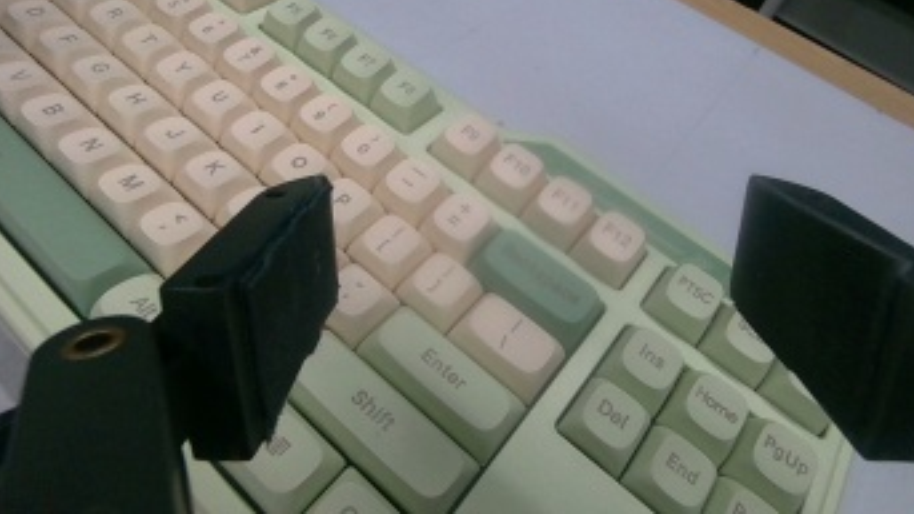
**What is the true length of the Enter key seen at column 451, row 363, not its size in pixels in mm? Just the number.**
39

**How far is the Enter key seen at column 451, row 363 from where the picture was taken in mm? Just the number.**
141

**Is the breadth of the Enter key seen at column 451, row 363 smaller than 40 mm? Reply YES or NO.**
YES

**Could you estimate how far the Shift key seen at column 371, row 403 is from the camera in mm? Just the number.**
131

